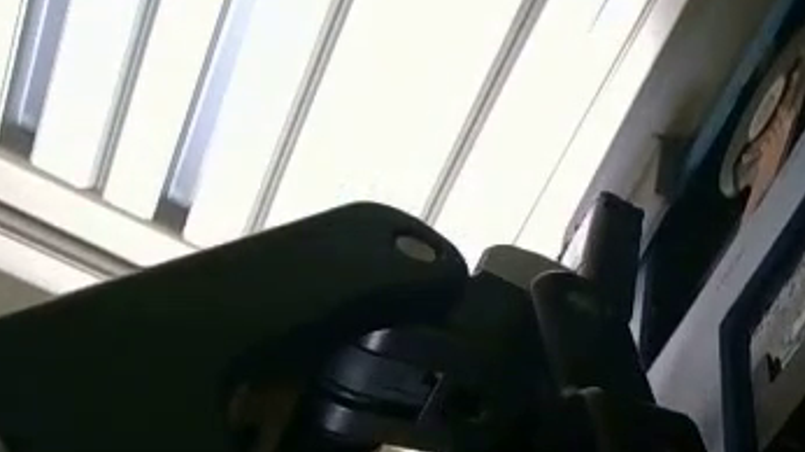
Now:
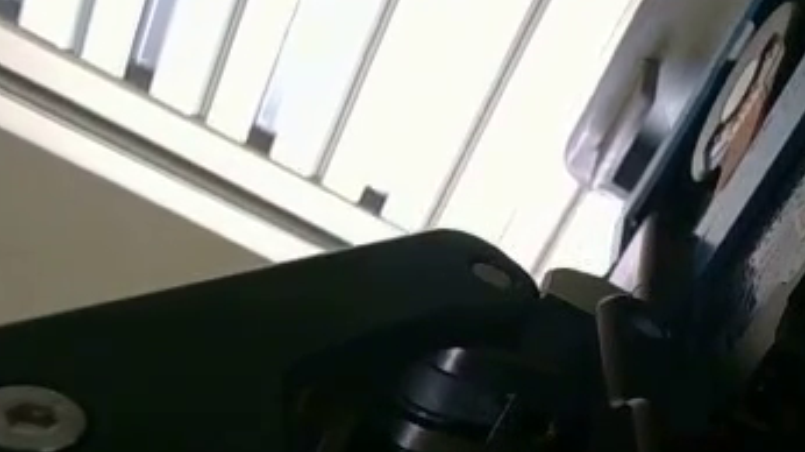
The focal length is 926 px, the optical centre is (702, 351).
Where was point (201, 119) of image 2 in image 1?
[96, 193]
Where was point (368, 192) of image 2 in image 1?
hidden
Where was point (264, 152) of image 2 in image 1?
[175, 230]
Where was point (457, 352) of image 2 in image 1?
moved
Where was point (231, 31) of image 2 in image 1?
[128, 84]
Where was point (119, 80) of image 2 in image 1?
out of view
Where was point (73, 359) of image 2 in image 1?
on the gripper
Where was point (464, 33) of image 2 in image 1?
[421, 88]
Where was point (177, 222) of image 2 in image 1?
hidden
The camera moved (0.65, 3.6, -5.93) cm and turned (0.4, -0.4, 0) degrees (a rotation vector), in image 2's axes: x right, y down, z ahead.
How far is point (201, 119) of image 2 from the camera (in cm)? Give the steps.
In image 1: (96, 193)
Lens distortion: too large to triangulate
Depth ≈ 30.7 cm
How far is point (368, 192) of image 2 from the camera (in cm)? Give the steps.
In image 1: hidden, so can't triangulate
Depth ≈ 31.9 cm
